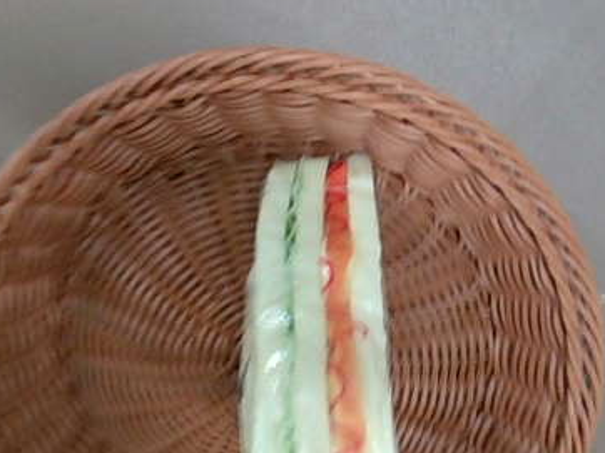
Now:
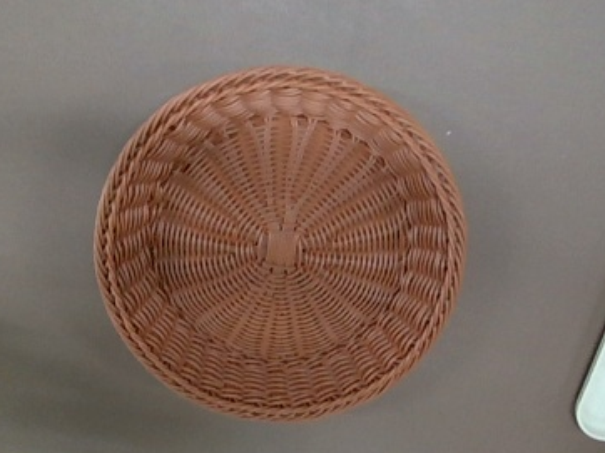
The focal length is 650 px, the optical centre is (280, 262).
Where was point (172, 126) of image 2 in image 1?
[180, 100]
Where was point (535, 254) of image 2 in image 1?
out of view
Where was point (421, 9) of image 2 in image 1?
out of view
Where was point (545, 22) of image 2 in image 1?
out of view
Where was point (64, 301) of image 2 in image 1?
out of view
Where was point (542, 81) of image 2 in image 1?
out of view
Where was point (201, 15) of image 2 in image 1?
out of view
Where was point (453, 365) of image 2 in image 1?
out of view
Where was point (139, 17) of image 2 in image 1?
out of view
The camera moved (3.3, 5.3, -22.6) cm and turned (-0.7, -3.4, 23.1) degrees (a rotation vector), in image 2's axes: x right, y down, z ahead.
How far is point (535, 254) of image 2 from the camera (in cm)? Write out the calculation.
Match in image 1: out of view, so can't triangulate
Depth: about 57.0 cm
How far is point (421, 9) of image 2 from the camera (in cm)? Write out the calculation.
Match in image 1: out of view, so can't triangulate
Depth: about 50.4 cm
